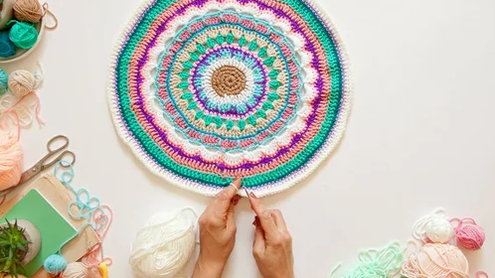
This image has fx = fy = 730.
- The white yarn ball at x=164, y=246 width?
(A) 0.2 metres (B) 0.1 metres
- (B) 0.1 metres
